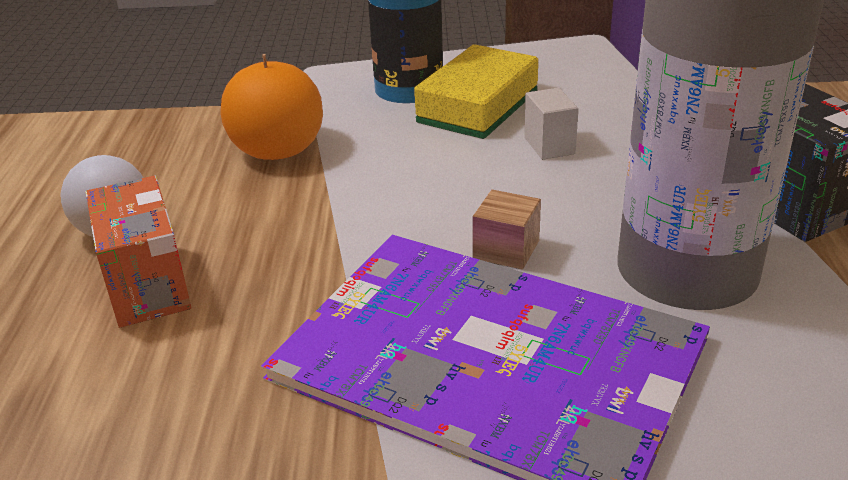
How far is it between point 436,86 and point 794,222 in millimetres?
293

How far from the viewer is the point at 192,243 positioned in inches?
23.82

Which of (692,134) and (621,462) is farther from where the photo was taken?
(692,134)

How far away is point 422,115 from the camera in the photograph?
0.730 m

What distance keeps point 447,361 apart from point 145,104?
255.7cm

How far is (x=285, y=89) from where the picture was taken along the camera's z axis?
2.143 feet

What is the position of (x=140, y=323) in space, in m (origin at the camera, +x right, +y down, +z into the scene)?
(-0.172, 0.051, 0.536)

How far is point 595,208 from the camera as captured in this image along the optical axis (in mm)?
621

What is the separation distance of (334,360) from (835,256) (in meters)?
0.328

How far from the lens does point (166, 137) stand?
2.409ft

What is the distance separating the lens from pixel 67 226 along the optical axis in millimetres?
628

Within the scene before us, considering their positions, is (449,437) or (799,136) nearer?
(449,437)

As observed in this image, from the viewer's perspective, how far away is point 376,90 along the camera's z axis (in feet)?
2.568

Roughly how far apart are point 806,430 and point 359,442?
0.226 metres

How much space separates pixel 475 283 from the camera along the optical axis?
1.769 feet

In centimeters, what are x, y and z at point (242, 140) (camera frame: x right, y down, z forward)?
(-13.6, -7.5, 66.3)

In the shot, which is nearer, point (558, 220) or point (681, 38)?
point (681, 38)
